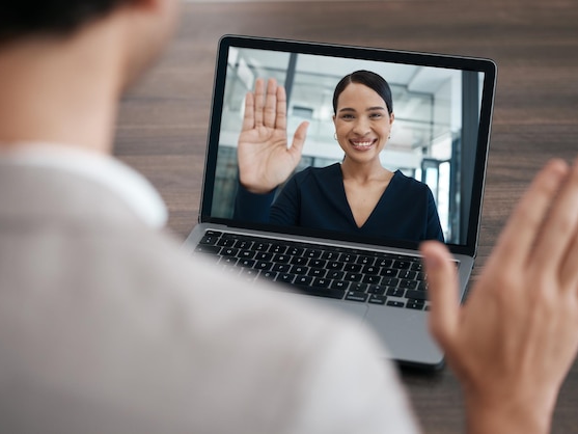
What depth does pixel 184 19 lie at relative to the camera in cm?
206

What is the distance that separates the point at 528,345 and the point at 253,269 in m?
0.49

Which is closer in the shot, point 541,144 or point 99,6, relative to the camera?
point 99,6

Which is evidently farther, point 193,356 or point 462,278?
point 462,278

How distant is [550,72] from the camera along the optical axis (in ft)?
5.86

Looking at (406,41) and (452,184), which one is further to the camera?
(406,41)

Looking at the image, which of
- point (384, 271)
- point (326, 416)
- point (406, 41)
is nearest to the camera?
point (326, 416)

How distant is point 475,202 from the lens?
3.82ft

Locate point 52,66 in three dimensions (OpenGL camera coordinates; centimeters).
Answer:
(-10, 7, -44)

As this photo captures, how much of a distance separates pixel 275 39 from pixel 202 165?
0.28 m

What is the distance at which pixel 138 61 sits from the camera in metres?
0.51

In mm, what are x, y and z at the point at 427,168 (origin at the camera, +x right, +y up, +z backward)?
(157, 55, -1154)

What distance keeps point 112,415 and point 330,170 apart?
0.78 meters

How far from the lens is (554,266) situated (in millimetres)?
690

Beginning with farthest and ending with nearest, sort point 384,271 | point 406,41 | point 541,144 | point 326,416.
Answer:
point 406,41 > point 541,144 > point 384,271 > point 326,416

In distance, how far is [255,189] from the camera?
1203 mm

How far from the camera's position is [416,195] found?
1152 millimetres

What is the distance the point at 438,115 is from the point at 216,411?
0.80 metres

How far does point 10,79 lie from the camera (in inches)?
17.3

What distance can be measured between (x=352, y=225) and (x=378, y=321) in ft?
0.62

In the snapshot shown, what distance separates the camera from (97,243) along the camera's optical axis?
43 cm

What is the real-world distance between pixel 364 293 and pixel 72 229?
0.67m

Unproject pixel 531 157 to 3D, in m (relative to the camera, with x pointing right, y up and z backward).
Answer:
(0.35, 0.09, -1.47)
